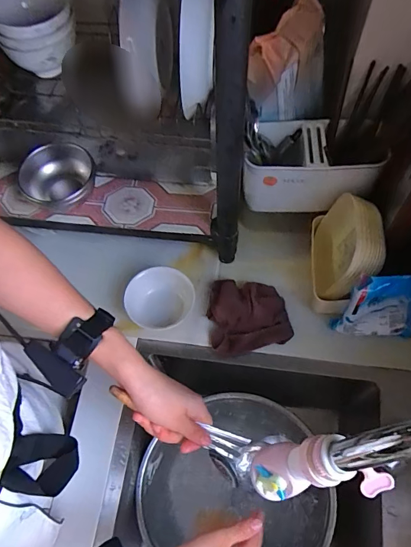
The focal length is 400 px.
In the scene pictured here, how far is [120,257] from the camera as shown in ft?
2.321

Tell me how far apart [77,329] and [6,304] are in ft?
0.240

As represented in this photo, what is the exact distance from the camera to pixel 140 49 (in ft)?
2.074

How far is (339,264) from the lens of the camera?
2.080 feet

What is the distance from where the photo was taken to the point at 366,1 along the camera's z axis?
0.640m

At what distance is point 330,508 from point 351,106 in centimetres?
60.6

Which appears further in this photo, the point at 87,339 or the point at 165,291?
the point at 165,291

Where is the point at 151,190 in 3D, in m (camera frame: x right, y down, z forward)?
(-0.089, -0.134, 0.684)

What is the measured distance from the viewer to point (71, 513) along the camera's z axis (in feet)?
1.713

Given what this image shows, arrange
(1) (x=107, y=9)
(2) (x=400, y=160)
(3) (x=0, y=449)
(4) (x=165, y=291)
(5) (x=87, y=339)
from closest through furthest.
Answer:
(3) (x=0, y=449) → (5) (x=87, y=339) → (2) (x=400, y=160) → (4) (x=165, y=291) → (1) (x=107, y=9)

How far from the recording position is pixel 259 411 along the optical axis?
2.169ft

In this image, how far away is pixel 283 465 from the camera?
0.323m

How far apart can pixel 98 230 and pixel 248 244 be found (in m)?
0.255

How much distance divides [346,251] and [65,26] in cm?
55.3

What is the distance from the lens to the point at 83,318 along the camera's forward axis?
40.9 centimetres

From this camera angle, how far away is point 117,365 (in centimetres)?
40.2

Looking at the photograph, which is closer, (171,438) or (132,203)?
(171,438)

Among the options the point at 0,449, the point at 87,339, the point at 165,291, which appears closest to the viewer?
the point at 0,449

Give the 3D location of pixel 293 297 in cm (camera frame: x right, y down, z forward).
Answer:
(14.6, 4.2, 66.4)

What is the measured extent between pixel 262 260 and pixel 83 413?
38.4 centimetres

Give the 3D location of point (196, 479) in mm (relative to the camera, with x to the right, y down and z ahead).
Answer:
(-15, 340, 621)

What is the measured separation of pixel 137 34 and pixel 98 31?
195mm

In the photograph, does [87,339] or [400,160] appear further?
[400,160]
